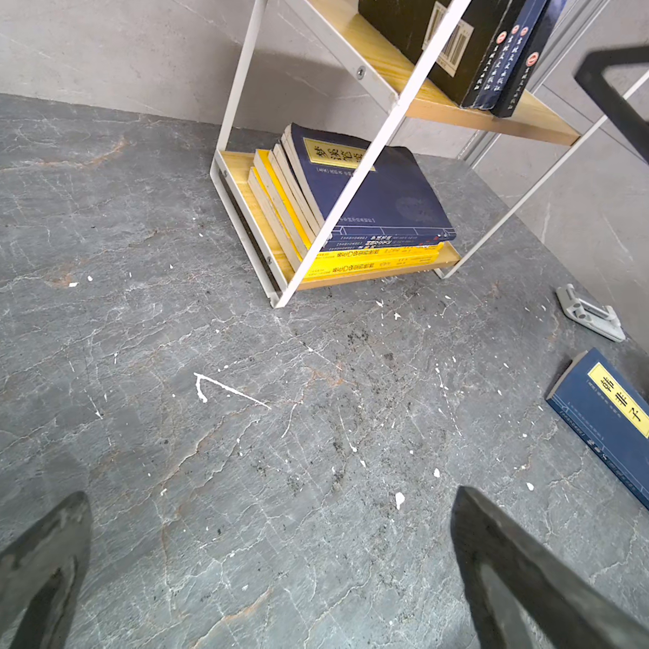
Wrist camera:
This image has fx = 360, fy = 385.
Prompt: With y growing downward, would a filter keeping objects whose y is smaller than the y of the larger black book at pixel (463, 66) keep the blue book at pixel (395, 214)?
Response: no

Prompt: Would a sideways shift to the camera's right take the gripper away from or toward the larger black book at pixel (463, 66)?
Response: toward

